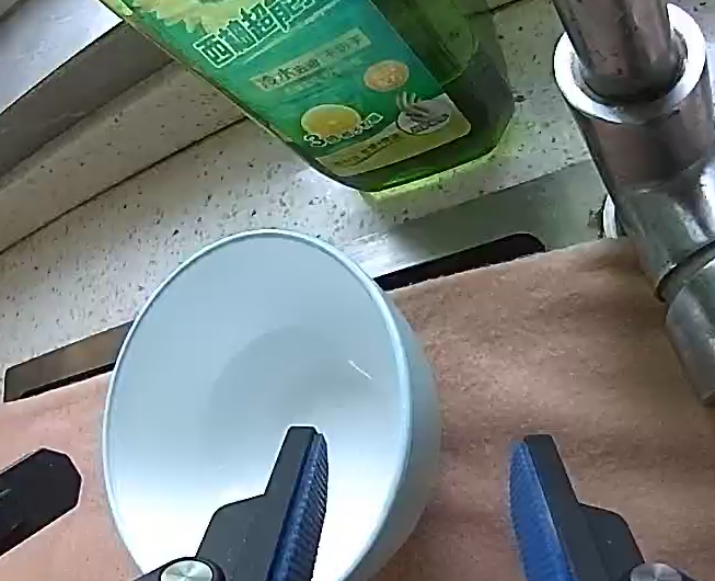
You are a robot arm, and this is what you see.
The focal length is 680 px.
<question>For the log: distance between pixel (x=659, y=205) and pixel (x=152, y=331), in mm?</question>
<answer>151 mm</answer>
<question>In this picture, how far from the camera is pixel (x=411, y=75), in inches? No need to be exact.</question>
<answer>8 in</answer>
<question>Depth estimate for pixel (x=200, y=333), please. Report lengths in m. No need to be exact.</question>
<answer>0.21 m</answer>
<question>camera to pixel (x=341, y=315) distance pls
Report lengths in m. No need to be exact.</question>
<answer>0.18 m</answer>
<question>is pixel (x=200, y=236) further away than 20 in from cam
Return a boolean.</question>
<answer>false</answer>
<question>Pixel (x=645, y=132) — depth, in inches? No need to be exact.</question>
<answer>5 in</answer>
